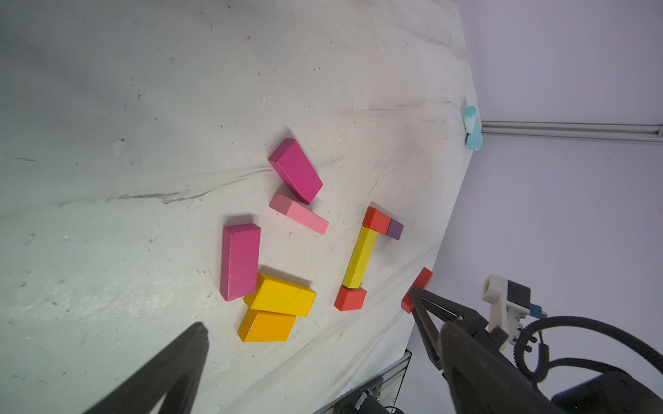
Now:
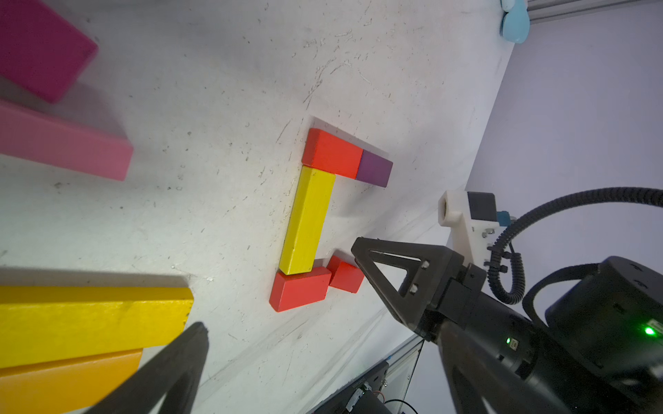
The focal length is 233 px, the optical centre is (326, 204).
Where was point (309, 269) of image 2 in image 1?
[357, 287]
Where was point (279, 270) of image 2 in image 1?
[342, 285]
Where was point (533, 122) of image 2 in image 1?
[487, 201]
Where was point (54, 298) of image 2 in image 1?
[282, 282]
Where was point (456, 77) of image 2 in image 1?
[439, 172]
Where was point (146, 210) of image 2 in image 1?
[308, 245]
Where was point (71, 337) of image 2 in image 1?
[282, 301]
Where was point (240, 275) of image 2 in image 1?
[327, 285]
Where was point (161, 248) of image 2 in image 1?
[306, 265]
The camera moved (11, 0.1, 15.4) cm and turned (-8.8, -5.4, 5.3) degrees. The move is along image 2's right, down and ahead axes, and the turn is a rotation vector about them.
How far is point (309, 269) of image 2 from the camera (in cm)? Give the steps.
Same point in image 1: (357, 287)
Lens distortion: small
Without the rotation = (357, 287) rotated by (8.8, 5.4, -5.3) degrees = (384, 246)
Disparity in x = 384 - 309 = 75 px
Pixels from centre = 384 - 326 = 58 px
Depth = (focal length · move right - pixels from centre · move ahead) / disparity = (233 · 11 - 58 · 15.4) / 75 = (2563 - 893.2) / 75 = 1669.8 / 75 = 22.3 cm
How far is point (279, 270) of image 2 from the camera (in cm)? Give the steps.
Same point in image 1: (342, 285)
Lens distortion: small
Without the rotation = (342, 285) rotated by (8.8, 5.4, -5.3) degrees = (369, 245)
Disparity in x = 369 - 279 = 90 px
Pixels from centre = 369 - 326 = 43 px
Depth = (focal length · move right - pixels from centre · move ahead) / disparity = (233 · 11 - 43 · 15.4) / 90 = (2563 - 662.2) / 90 = 1900.8 / 90 = 21.1 cm
